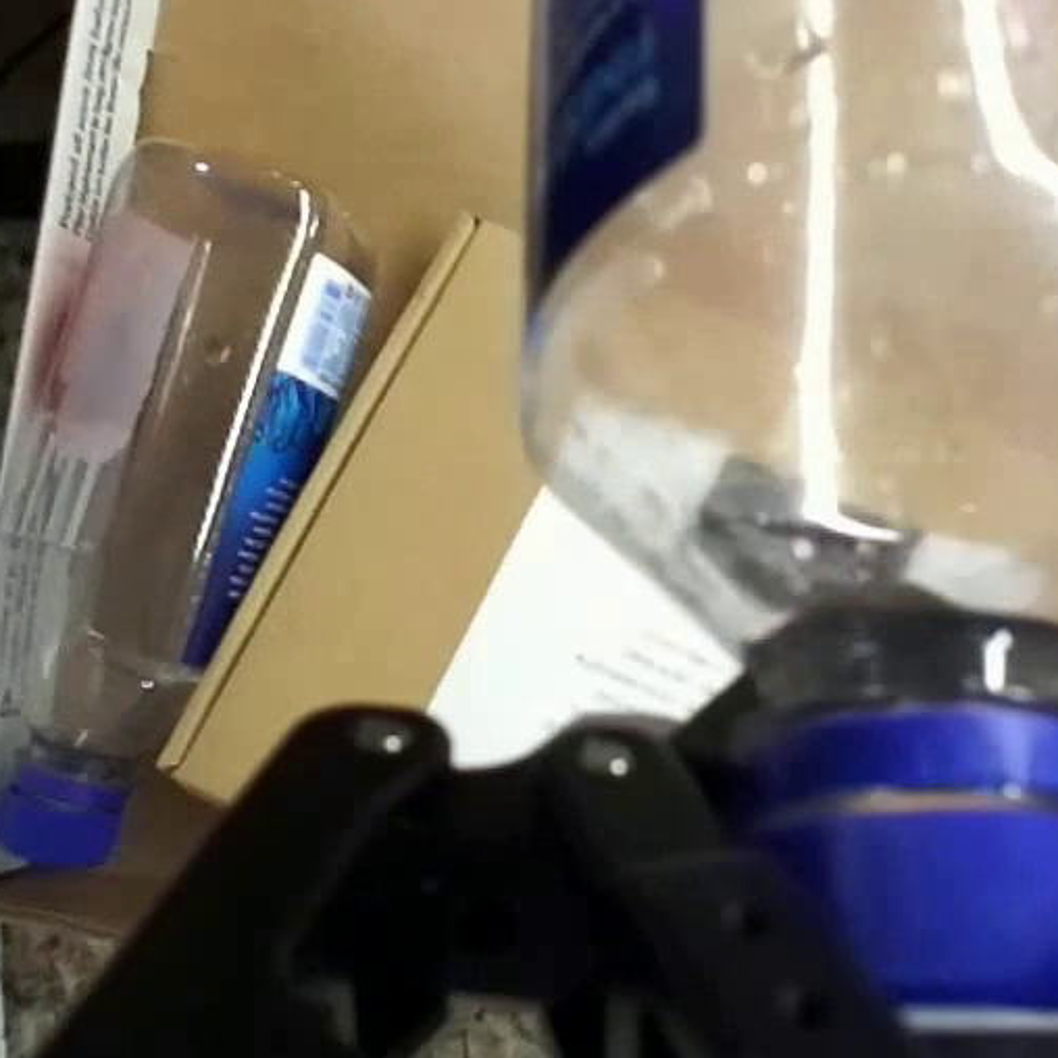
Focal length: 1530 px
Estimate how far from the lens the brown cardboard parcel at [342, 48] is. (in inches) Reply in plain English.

In camera coordinates, the brown cardboard parcel at [342, 48] has a depth of 17.0 inches.

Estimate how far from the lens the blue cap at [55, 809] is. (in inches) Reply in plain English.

In camera coordinates, the blue cap at [55, 809] has a depth of 14.9 inches.

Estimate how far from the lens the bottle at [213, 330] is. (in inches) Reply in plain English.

In camera coordinates, the bottle at [213, 330] has a depth of 14.6 inches.

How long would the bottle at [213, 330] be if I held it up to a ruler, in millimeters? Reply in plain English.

Tip to tip, the bottle at [213, 330] measures about 180 millimeters.

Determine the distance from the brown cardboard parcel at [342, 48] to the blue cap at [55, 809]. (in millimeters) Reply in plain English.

The brown cardboard parcel at [342, 48] and the blue cap at [55, 809] are 222 millimeters apart.

